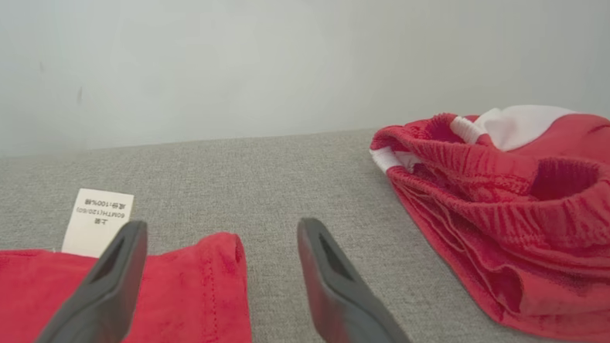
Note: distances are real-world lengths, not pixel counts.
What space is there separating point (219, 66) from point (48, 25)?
0.618 ft

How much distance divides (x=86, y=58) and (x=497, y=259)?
43.1 centimetres

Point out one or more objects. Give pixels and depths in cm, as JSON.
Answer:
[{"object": "pale wall", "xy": [205, 22], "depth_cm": 41.8}]

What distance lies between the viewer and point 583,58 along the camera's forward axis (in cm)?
52.5

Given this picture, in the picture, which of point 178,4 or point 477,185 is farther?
point 178,4

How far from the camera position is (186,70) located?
0.434m

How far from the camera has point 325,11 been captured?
0.440 metres

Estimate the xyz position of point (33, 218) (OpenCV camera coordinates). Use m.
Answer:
(-0.149, 0.024, 0.186)

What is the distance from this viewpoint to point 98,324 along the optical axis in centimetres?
6.9

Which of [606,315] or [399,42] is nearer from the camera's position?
[606,315]

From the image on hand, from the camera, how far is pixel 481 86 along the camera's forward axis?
20.28 inches

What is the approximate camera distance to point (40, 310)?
13.8 centimetres

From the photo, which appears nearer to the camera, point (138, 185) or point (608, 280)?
point (608, 280)

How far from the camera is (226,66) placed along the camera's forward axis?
44.1 centimetres

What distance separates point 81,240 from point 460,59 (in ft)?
1.523

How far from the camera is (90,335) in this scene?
65mm

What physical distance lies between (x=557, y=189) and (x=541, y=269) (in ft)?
0.113

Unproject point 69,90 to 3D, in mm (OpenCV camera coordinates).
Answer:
(-271, -96, 414)
